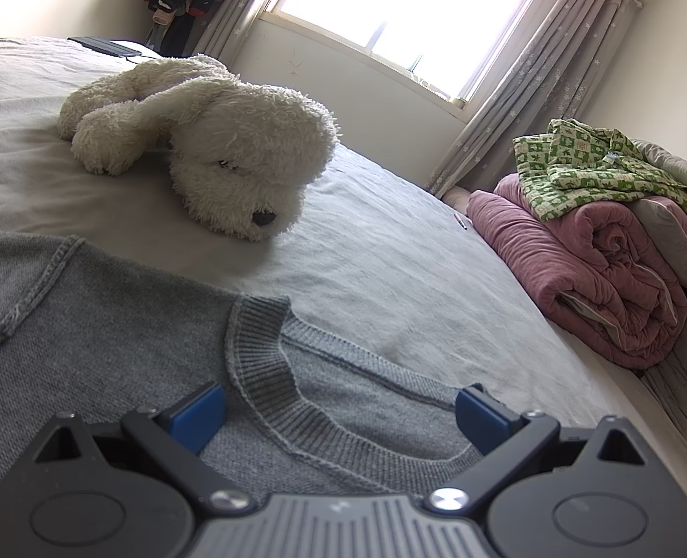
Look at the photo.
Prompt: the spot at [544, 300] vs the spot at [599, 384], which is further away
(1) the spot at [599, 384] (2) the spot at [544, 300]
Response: (2)

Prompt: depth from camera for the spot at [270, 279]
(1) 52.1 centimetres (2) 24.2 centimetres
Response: (2)

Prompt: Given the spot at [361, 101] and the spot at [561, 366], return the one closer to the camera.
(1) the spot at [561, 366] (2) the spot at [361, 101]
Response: (1)

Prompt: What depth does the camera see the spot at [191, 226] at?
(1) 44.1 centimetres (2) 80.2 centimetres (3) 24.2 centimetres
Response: (3)

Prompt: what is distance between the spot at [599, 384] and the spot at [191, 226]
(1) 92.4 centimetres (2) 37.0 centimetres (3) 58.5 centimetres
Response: (3)

